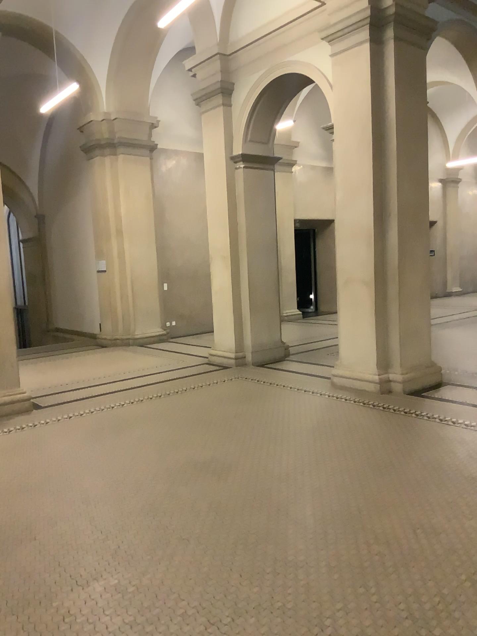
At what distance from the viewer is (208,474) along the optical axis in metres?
3.92

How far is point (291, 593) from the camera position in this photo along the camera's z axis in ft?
8.18

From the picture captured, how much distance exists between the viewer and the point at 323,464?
3.99 m

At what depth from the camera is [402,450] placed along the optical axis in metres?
4.20

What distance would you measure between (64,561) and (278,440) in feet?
7.07

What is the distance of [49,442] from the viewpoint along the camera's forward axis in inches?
189

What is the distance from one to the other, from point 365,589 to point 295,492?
1.08m

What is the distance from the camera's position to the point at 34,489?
3.82 metres

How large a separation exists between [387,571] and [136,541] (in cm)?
139

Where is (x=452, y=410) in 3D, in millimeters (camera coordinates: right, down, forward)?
(2033, 937, 4996)

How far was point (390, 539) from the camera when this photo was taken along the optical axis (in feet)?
9.50

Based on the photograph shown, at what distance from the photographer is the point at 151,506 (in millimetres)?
3449

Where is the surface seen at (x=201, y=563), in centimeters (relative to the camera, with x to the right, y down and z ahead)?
(-19, 133, 277)

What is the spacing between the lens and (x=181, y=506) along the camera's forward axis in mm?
3428

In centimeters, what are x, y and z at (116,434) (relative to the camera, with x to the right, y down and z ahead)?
(-112, 115, 489)
